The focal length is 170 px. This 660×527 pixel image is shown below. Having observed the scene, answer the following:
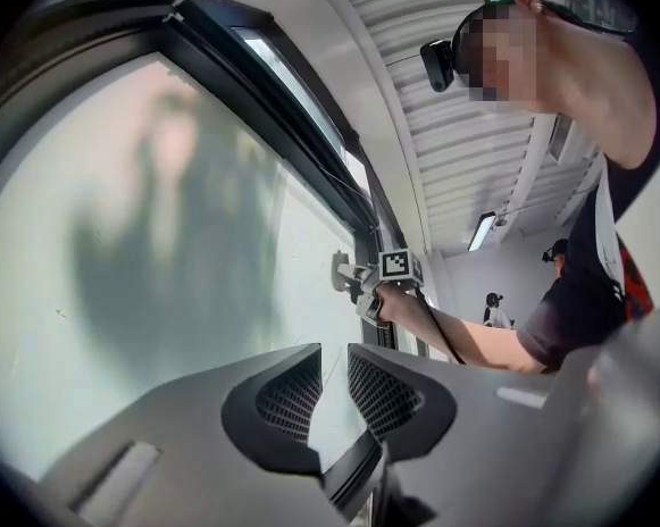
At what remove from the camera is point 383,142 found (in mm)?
1214

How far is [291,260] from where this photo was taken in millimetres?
356

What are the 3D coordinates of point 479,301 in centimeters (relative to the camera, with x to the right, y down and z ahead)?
(309.6, 80.2, 284.3)

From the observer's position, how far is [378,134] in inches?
45.09

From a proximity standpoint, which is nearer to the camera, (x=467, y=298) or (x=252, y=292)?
(x=252, y=292)

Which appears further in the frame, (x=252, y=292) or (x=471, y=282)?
(x=471, y=282)

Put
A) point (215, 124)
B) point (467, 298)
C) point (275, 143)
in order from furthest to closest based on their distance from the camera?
point (467, 298)
point (275, 143)
point (215, 124)

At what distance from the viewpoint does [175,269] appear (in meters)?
0.17

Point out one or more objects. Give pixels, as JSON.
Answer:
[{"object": "glass", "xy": [136, 233]}]

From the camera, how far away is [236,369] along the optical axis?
70 mm

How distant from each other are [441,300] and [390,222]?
204.7 centimetres

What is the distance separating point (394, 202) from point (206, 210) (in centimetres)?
206.7

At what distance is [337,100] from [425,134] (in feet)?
3.16

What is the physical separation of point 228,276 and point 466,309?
160.12 inches

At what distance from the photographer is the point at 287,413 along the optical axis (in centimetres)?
7.5

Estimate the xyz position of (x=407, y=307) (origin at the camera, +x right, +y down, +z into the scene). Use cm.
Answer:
(14.3, 8.1, 29.7)

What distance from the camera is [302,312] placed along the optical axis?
1.141 feet

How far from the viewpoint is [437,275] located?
3187 millimetres
